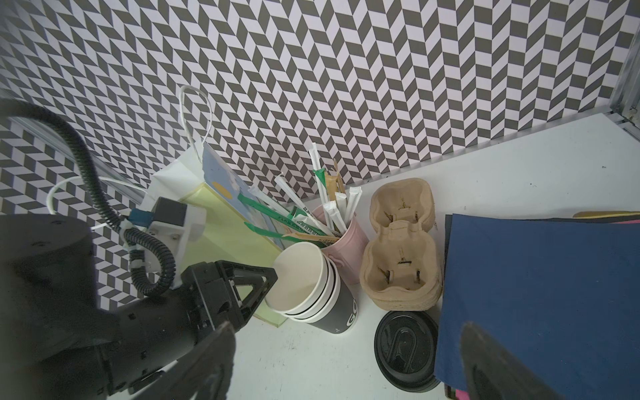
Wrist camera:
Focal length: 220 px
Can you tell how far pixel x=584, y=282 is from the camera, in inches? -> 8.6
Distance from camera: which is greater, pixel x=91, y=385 or pixel x=213, y=65? -> pixel x=213, y=65
Work out how far pixel x=122, y=154 is from the camera's viewpoint. (in inches) -> 22.6
How far into the scene is pixel x=530, y=332, counting from the camera, in inches? -> 8.5
At what distance from the camera does pixel x=446, y=42 appear, in inches? -> 14.9
Not the pixel distance, the real one: how far is pixel x=530, y=332 from pixel x=446, y=42, in inches? -> 16.1
